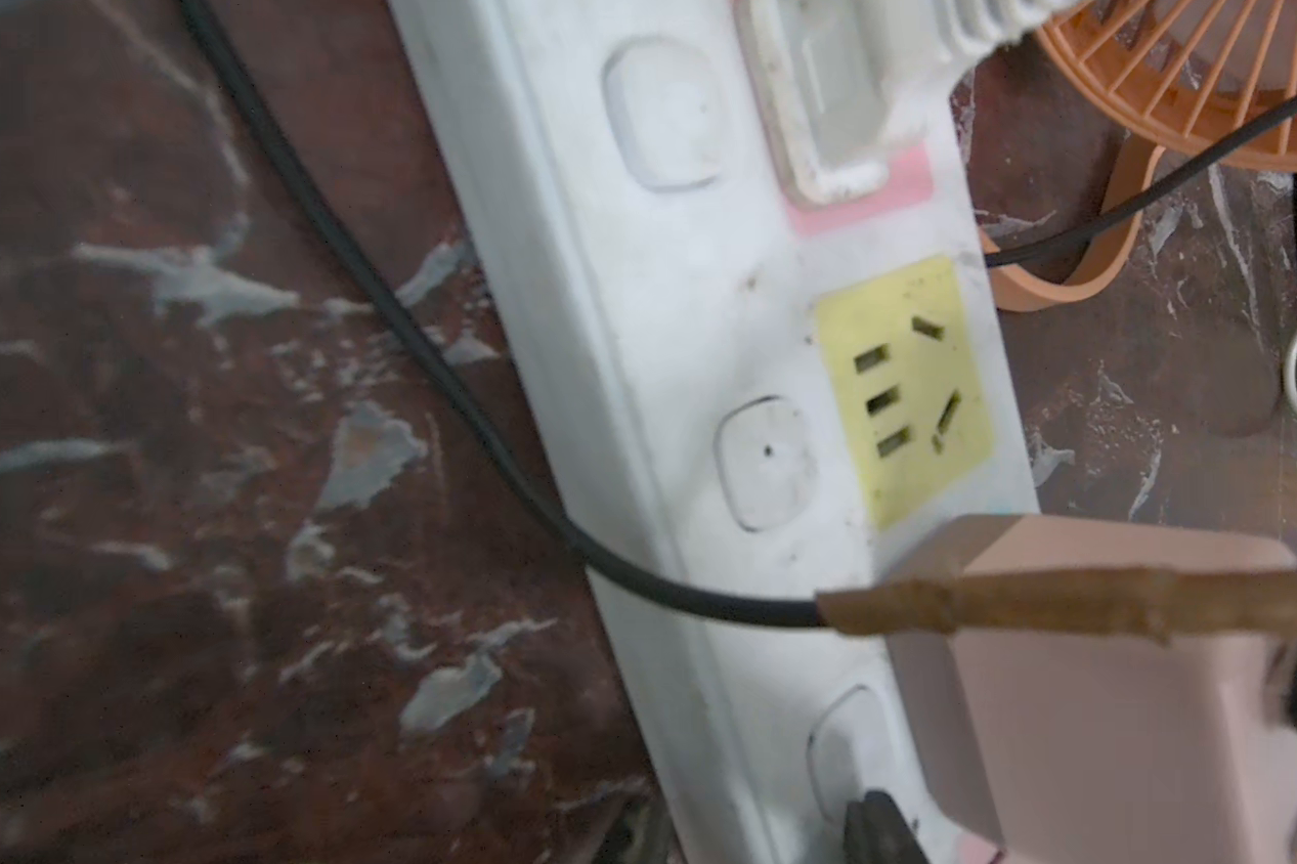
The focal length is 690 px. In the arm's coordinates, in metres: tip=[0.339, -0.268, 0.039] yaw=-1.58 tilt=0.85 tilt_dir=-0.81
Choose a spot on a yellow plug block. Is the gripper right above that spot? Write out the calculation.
Yellow plug block: at (901, 362)
Spot straight below the gripper: (752, 820)
Gap right in the picture ≈ 0.023 m
Gap up in the picture ≈ 0.061 m
Picture right, in the arm's axes = (cos(yaw), sin(yaw)) = (cos(-1.58), sin(-1.58)) = (-0.009, -1.000)
Picture up, in the arm's axes = (-sin(yaw), cos(yaw)) = (1.000, -0.009)
Move = gap right × picture right + gap up × picture up = 0.023 × (-0.009, -1.000) + 0.061 × (1.000, -0.009) = (0.061, -0.024) m
Goal = tip + move = (0.339, -0.268) + (0.061, -0.024) = (0.400, -0.292) m
Length of the move = √(0.061² + (-0.024)²) = 0.066 m
Lined up (within 0.02 m)? 0.066 ≥ 0.02, so no
